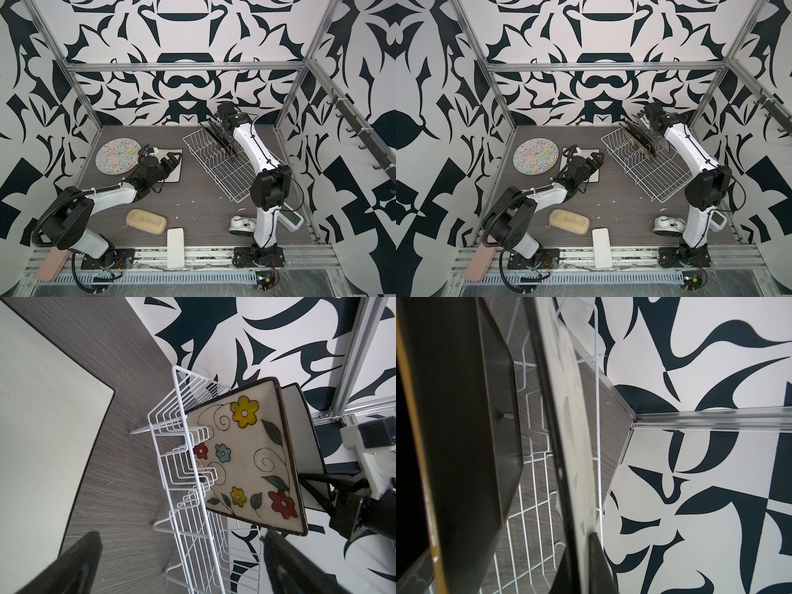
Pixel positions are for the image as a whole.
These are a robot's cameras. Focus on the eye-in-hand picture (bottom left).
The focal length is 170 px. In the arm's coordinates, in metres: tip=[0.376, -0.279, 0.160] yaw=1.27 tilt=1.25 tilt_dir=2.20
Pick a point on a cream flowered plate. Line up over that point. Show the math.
Cream flowered plate: pixel (246, 456)
Where the gripper would land: (41, 535)
Gap right in the image ≈ 0.200 m
Gap up in the image ≈ 0.103 m
Image right, in the arm's axes = (cos(yaw), sin(yaw)) = (cos(1.27), sin(1.27)) = (0.296, 0.955)
Image up, in the arm's axes = (-sin(yaw), cos(yaw)) = (-0.955, 0.296)
Move = gap right × image right + gap up × image up = 0.200 × (0.296, 0.955) + 0.103 × (-0.955, 0.296) = (-0.039, 0.221) m
Goal = tip + move = (0.376, -0.279) + (-0.039, 0.221) = (0.337, -0.058) m
Length of the move = √((-0.039)² + 0.221²) = 0.224 m
Lined up to begin with (within 0.02 m)? 0.224 ≥ 0.02, so no
